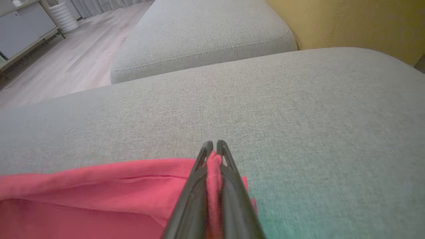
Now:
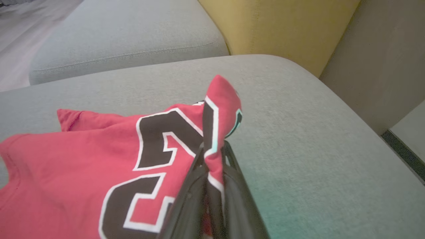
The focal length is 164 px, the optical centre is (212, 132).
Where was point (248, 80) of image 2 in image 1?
[343, 76]
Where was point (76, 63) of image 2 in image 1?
[151, 63]
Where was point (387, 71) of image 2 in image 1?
out of view
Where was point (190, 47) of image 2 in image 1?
[258, 43]
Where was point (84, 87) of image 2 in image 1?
[168, 85]
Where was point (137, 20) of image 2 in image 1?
[204, 19]
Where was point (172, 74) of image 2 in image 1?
[251, 71]
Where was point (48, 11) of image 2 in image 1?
[115, 20]
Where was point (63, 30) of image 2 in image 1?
[137, 34]
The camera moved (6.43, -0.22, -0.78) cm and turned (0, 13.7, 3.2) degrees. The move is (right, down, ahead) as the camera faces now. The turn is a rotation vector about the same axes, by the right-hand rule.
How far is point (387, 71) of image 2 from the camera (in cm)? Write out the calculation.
In image 1: out of view, so can't triangulate
Depth ≈ 39.2 cm
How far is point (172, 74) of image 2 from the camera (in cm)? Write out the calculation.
In image 1: (251, 71)
Lens distortion: small
Without the rotation = (251, 71) rotated by (0, -13.7, -3.2) degrees = (208, 72)
Disparity in x = 208 - 172 = 36 px
Pixels from centre = 208 - 212 = -4 px
Depth = (focal length * move right - pixels from centre * move ahead) / disparity = (164 * 6.43 - (-4) * (-0.78)) / 36 = (1054.52 - 3.12) / 36 = 1051.4 / 36 = 29.2 cm
